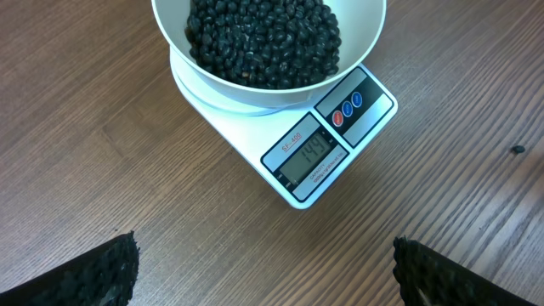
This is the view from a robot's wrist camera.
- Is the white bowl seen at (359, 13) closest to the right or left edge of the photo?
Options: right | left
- right
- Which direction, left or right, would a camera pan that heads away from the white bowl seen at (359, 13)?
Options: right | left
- left
